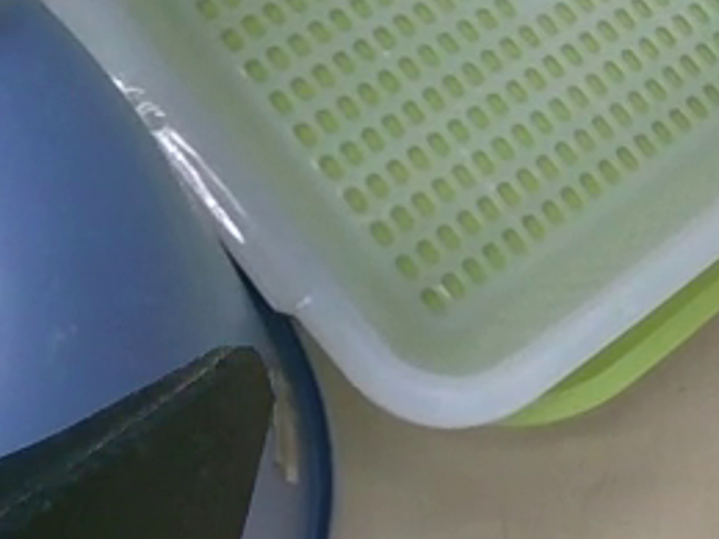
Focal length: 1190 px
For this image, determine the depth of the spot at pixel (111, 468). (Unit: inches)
4.3 in.
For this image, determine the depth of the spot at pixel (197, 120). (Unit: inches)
14.3 in.
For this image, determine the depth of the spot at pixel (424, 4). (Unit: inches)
19.1 in.
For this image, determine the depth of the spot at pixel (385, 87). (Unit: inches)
18.9 in.
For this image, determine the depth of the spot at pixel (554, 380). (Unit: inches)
13.4 in.
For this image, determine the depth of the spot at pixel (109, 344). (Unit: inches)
7.8 in.
